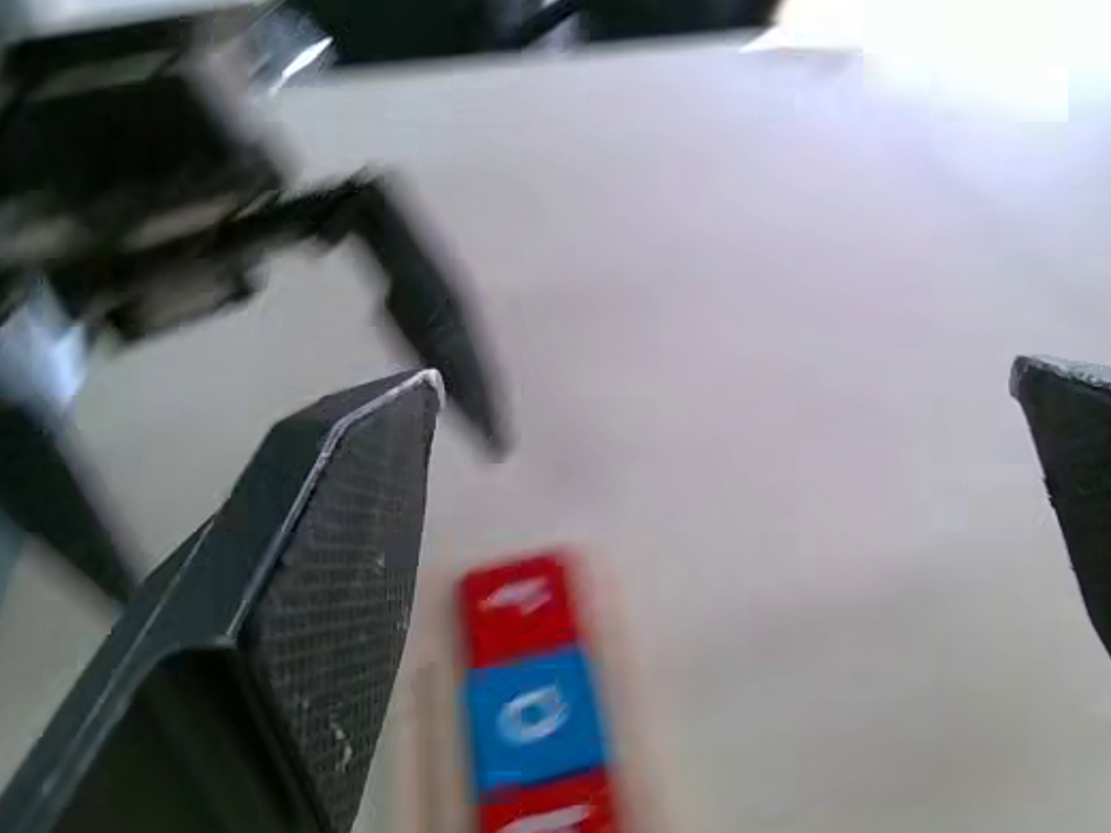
Input: Would you mind estimating how wide the blue tile seen at [533, 708] is?
Output: 31 mm
Input: Estimate how far from the lens the blue tile seen at [533, 708] is.
Output: 206 mm
